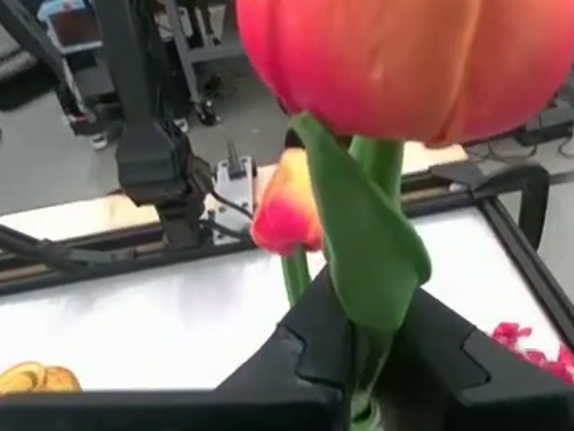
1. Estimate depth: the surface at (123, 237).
Its depth is about 26.5 in.
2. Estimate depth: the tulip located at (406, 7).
Its depth is about 2.3 in.
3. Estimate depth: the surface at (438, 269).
Its depth is about 21.8 in.
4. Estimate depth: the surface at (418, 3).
Its depth is about 2.3 in.
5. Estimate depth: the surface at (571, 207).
Its depth is about 71.1 in.
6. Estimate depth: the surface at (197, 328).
Its depth is about 21.8 in.
